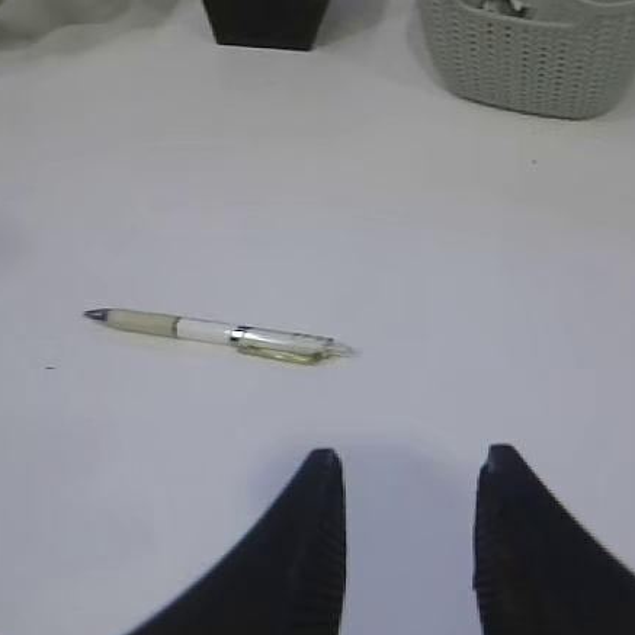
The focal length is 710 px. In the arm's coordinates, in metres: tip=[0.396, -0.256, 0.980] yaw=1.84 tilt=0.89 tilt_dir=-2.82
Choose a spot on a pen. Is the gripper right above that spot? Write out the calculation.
Pen: pixel (217, 333)
Where the gripper would land: (430, 593)
Gap right in the picture ≈ -0.110 m
Gap up in the picture ≈ 0.133 m
Picture right, in the arm's axes = (cos(yaw), sin(yaw)) = (cos(1.84), sin(1.84)) = (-0.266, 0.964)
Picture up, in the arm's axes = (-sin(yaw), cos(yaw)) = (-0.964, -0.266)
Move = gap right × picture right + gap up × picture up = -0.110 × (-0.266, 0.964) + 0.133 × (-0.964, -0.266) = (-0.099, -0.141) m
Target = tip + move = (0.396, -0.256) + (-0.099, -0.141) = (0.297, -0.397) m
Distance to move = √((-0.099)² + (-0.141)²) = 0.172 m
Lined up (within 0.02 m)? 0.172 ≥ 0.02, so no
